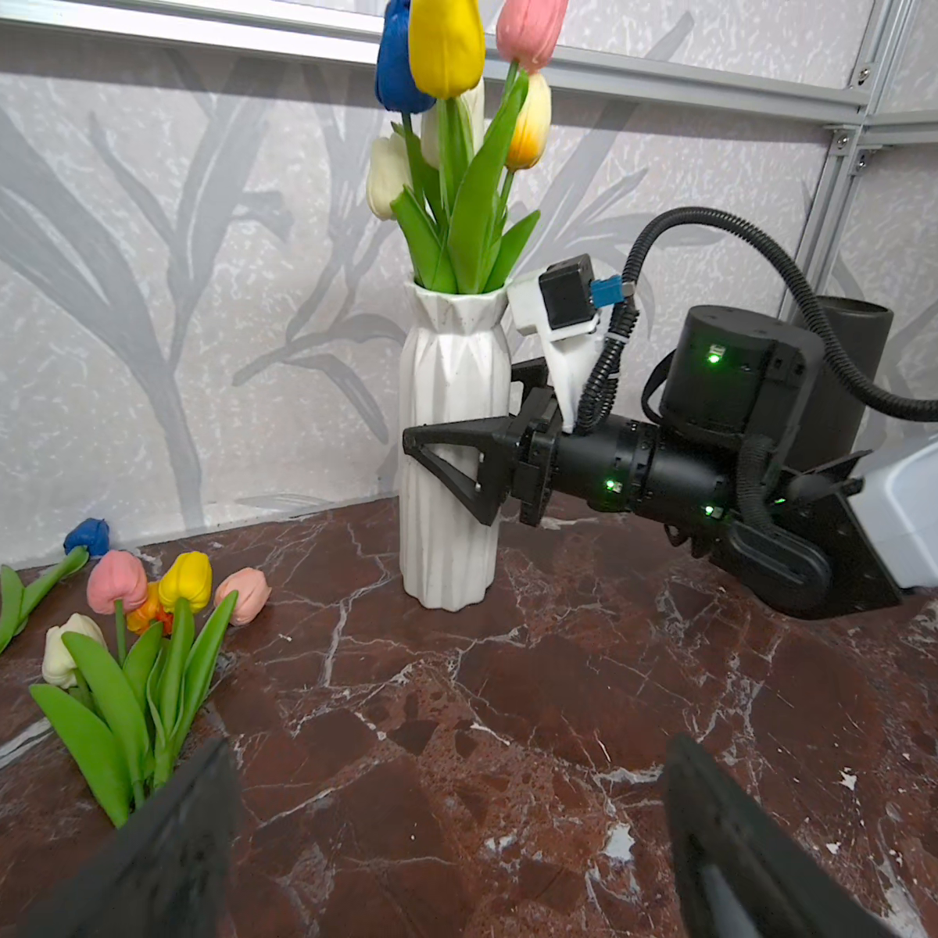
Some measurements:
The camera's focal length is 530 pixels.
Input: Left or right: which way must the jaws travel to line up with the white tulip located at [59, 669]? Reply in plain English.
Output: For alignment with the white tulip located at [59, 669], the direction of travel is left.
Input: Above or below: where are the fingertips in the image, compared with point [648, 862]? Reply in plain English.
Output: The fingertips appear above point [648, 862] in the image.
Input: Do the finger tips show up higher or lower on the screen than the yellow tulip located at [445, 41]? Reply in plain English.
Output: In the picture, the finger tips appear lower than the yellow tulip located at [445, 41].
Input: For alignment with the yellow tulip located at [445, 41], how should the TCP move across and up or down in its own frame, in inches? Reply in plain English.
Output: In the tool frame, pointing the fingers straight at the yellow tulip located at [445, 41] calls for a shift of 0.1 in right and 5.8 in up.
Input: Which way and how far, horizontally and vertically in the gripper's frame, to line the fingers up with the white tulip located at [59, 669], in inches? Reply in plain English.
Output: To center the white tulip located at [59, 669] on the tool axis, the gripper moves 9.9 in left and 6.9 in down.
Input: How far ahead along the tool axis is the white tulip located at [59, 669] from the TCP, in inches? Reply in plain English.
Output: Projected onto the approach axis, the distance from the fingertips to the white tulip located at [59, 669] comes to 7.5 in.
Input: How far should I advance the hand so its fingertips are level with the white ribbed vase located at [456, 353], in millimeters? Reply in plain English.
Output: The remaining forward travel before the fingers are even with the white ribbed vase located at [456, 353] is 285 mm.
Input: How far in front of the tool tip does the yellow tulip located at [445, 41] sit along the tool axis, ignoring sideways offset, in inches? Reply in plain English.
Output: Along the gripper's pointing direction, the yellow tulip located at [445, 41] lies ahead of the fingertips by 10.1 in.
